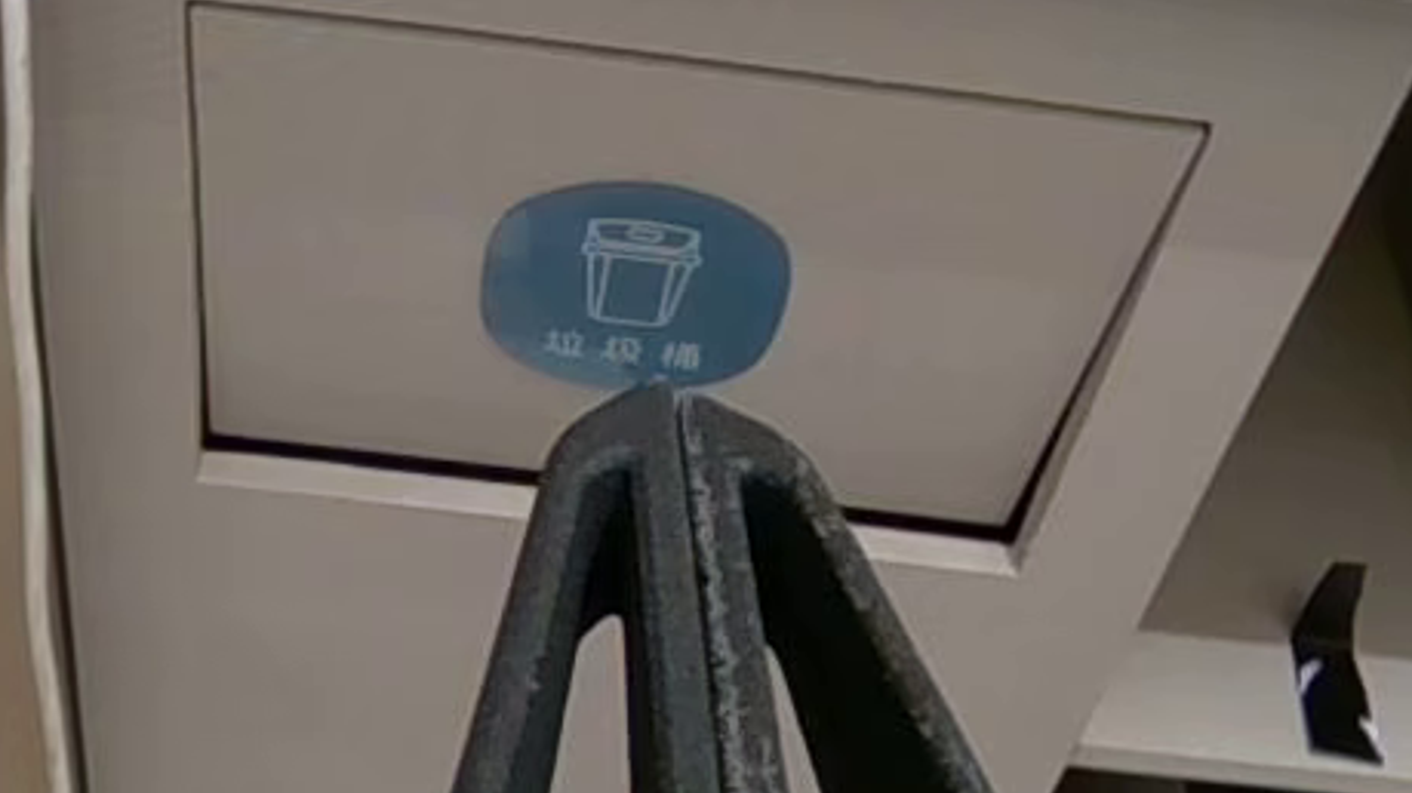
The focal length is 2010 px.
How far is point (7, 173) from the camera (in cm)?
57.5
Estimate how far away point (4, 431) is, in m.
0.670
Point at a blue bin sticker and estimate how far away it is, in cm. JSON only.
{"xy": [632, 293], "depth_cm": 68.8}
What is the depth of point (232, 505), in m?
0.766
